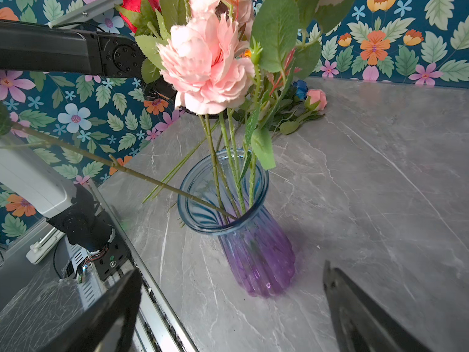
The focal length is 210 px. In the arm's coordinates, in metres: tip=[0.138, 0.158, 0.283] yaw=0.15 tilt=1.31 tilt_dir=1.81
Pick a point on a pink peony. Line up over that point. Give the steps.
Pink peony: at (209, 77)
Where the gripper would land: below the picture
Offset right in the picture: about 0.002 m
Offset up in the picture: about 0.103 m
Picture right, in the arm's axes = (cos(yaw), sin(yaw)) = (cos(0.15), sin(0.15)) = (0.989, 0.149)
Picture up, in the arm's axes = (-sin(yaw), cos(yaw)) = (-0.149, 0.989)
Move = offset right * picture right + offset up * picture up = 0.002 * (0.989, 0.149) + 0.103 * (-0.149, 0.989) = (-0.013, 0.102) m
New position = tip + move = (0.138, 0.158) + (-0.013, 0.102) = (0.125, 0.260) m
Distance to move = sqrt((-0.013)^2 + 0.102^2) = 0.103 m
Lined up before moving (within 0.02 m)? 0.103 >= 0.02, so no
